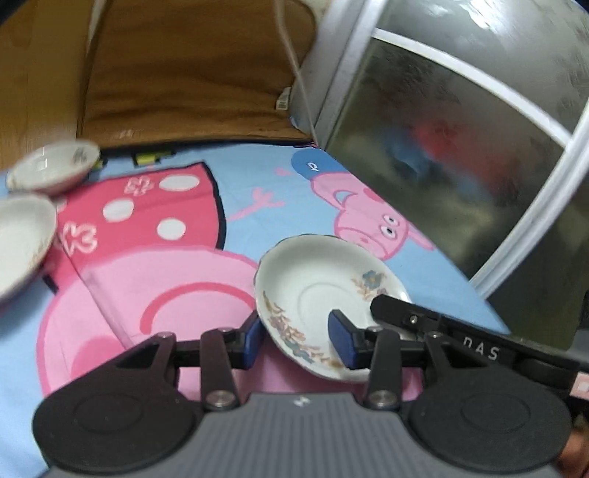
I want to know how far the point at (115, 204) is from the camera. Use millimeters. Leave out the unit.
204

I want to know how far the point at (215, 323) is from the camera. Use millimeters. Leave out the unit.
166

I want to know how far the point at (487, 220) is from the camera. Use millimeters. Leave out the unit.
369

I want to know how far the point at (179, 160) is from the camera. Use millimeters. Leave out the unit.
292

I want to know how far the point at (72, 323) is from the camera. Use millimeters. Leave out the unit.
119

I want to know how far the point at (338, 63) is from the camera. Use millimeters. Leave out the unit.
447

